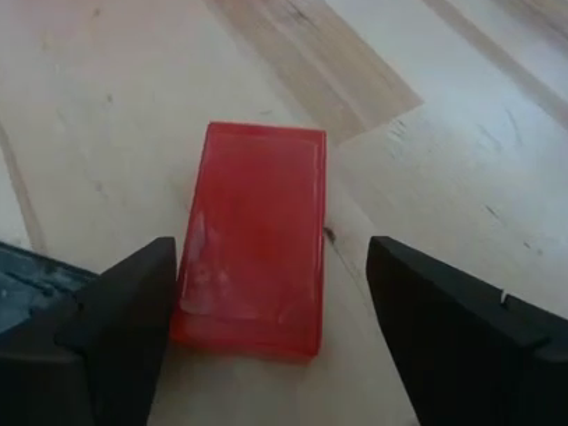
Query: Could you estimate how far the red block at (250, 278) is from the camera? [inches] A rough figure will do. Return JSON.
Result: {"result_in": 4}
